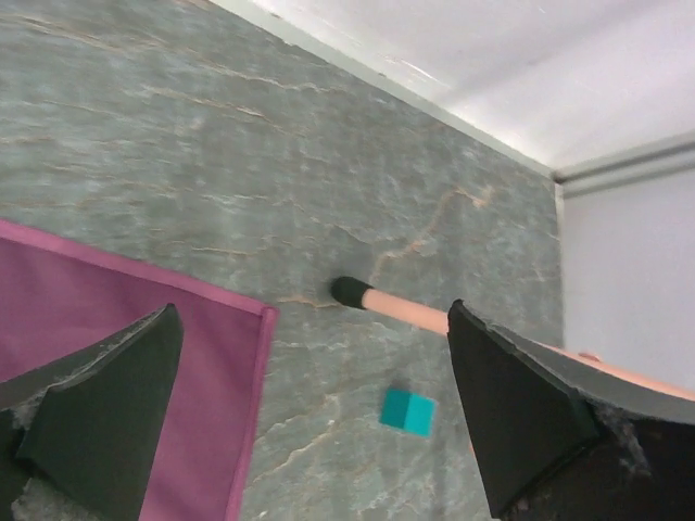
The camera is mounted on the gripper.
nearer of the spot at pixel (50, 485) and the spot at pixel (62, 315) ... the spot at pixel (50, 485)
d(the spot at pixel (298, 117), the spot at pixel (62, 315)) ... 196 millimetres
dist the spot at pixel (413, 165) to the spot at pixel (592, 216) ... 280 millimetres
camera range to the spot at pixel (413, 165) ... 397 millimetres
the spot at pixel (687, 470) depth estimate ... 56 millimetres
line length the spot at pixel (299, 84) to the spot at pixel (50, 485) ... 306 millimetres
